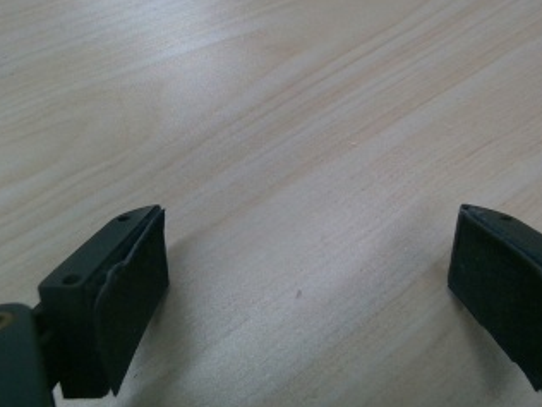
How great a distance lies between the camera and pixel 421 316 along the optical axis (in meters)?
0.109

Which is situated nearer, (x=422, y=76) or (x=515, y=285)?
(x=515, y=285)

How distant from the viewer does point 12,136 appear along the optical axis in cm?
13.4

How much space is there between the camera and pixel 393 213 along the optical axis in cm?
12.2

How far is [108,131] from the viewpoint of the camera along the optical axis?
0.135 metres

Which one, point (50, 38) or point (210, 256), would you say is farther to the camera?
point (50, 38)

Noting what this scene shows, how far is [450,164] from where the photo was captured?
131 millimetres

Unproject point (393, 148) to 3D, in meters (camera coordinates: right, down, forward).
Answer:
(0.044, -0.020, 0.133)

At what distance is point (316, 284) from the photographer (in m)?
0.112

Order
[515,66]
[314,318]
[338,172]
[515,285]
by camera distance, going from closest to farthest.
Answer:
[515,285]
[314,318]
[338,172]
[515,66]

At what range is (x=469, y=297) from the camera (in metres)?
0.090

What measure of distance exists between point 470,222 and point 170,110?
0.107 m

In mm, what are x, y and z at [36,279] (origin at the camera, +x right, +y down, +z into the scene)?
(-70, 23, 111)

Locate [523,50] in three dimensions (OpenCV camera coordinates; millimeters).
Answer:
(107, -65, 156)

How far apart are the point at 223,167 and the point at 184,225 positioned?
0.081 ft

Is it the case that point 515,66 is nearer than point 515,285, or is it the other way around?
point 515,285

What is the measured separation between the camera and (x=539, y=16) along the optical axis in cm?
16.6

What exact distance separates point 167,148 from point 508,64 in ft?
0.466

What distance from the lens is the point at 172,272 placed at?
0.373 feet

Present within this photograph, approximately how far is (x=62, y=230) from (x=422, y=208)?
4.60 inches

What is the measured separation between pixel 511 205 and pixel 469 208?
0.049 m

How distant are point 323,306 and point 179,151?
0.235ft

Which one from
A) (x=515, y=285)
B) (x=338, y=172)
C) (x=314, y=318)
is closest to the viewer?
(x=515, y=285)
